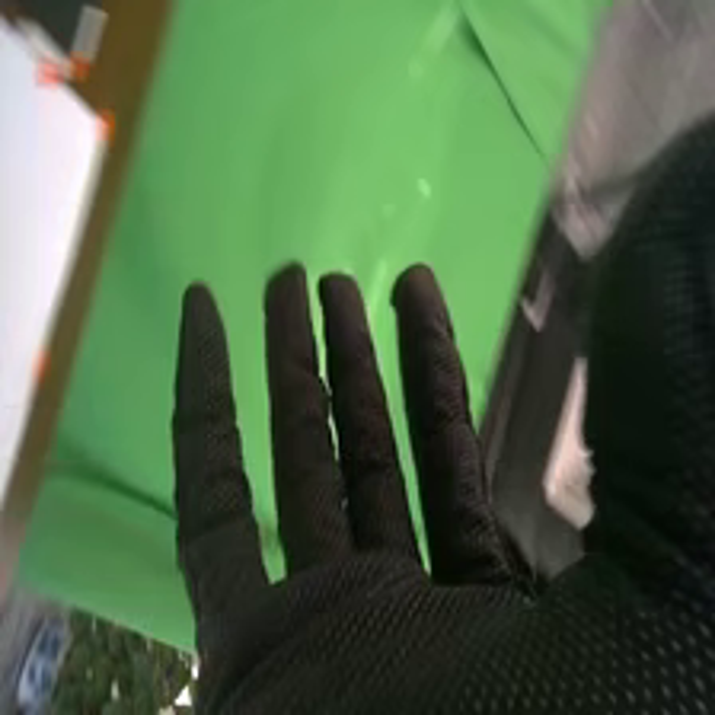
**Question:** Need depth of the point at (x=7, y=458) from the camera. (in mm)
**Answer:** Around 335 millimetres.

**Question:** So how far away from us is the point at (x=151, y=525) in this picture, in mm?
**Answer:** Around 1172 millimetres.

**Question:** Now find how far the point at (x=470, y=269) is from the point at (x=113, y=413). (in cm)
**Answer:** Around 125.7 centimetres.

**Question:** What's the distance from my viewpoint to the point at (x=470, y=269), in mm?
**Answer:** Around 1389 millimetres.

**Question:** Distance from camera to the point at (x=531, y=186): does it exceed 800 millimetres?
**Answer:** Yep.

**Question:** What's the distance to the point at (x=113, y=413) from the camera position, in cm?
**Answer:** Around 111.0 centimetres.

